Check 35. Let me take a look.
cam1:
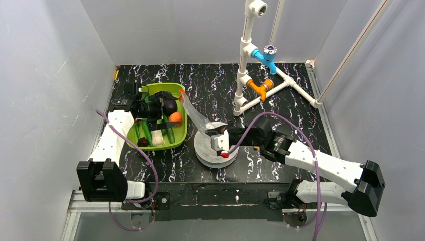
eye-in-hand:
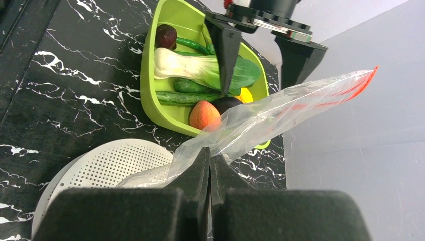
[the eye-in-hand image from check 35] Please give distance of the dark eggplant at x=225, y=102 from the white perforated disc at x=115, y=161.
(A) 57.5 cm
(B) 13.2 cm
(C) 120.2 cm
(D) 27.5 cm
D

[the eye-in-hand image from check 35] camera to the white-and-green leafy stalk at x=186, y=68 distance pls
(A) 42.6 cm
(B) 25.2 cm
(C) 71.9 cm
A

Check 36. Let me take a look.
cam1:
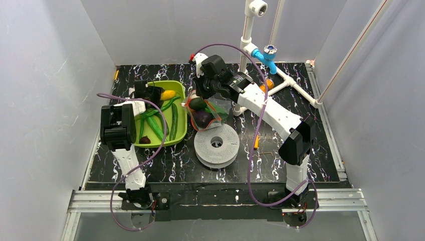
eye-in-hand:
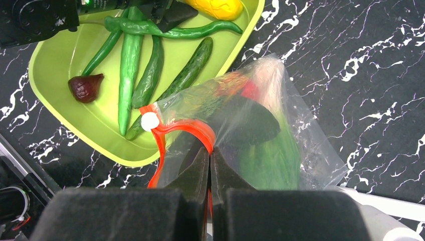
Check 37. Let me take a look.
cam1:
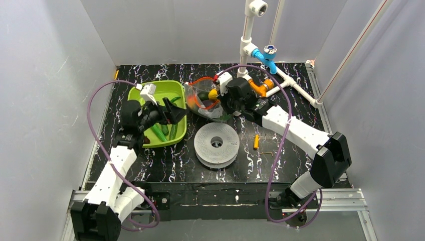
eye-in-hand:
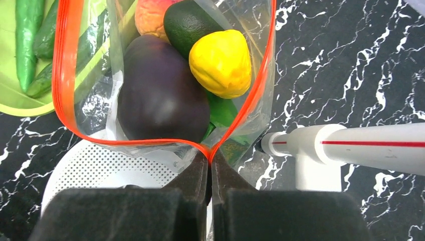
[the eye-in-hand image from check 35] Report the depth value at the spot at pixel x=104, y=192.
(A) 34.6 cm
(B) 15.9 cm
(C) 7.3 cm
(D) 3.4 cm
D

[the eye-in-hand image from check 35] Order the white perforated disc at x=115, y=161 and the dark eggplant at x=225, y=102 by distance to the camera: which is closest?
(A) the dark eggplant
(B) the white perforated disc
B

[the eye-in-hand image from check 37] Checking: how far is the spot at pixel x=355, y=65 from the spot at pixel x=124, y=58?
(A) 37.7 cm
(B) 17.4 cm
A

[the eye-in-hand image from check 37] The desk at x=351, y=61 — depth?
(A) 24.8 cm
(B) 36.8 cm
B

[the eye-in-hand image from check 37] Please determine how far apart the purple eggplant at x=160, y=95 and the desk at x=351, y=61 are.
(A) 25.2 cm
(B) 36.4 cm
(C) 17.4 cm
B

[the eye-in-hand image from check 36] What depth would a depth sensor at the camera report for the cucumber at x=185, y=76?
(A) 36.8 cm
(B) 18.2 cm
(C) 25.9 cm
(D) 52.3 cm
A

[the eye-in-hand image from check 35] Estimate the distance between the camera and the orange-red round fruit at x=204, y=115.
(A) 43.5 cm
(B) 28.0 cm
A

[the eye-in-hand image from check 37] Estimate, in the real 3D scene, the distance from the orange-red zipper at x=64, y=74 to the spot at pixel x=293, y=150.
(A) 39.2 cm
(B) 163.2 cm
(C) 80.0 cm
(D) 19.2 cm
D

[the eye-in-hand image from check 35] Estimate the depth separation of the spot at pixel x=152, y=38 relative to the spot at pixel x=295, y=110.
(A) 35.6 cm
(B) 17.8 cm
B

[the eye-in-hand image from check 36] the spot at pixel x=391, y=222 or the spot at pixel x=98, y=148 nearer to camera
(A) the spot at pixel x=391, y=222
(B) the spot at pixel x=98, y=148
A

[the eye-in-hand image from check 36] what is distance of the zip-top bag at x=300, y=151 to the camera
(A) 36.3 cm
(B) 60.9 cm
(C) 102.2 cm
A

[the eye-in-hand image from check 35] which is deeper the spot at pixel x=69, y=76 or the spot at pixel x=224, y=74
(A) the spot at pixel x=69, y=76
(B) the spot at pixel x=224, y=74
A

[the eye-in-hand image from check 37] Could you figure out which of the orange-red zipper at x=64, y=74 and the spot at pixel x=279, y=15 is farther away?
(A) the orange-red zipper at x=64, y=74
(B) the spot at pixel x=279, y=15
B

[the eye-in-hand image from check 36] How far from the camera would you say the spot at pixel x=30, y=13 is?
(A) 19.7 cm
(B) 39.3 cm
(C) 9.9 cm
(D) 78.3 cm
A

